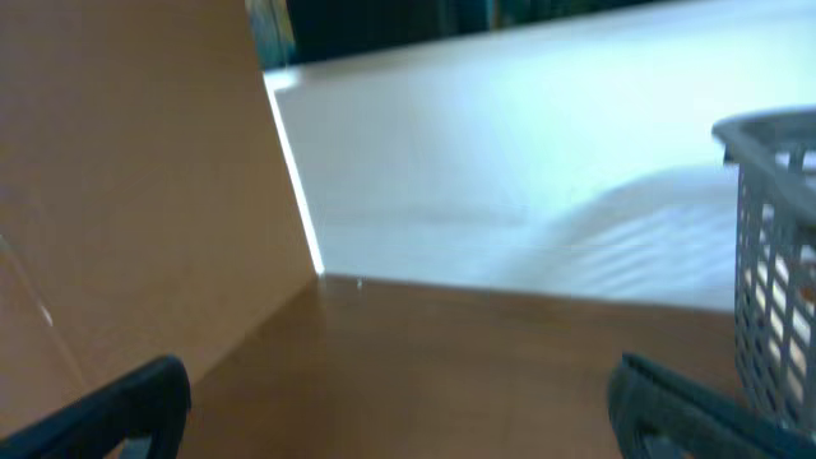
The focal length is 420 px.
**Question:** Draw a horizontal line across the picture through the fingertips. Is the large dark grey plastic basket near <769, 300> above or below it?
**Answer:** The large dark grey plastic basket near <769, 300> appears above the fingertips in the picture.

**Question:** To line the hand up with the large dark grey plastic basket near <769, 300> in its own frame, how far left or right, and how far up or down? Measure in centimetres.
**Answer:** Shift 26.8 centimetres to the right and 10.8 centimetres down.

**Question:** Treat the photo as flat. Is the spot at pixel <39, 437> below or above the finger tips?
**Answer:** In the photo, the spot at pixel <39, 437> is below the finger tips.

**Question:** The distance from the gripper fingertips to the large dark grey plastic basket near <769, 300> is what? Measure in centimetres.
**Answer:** 34.1 centimetres in a straight line.

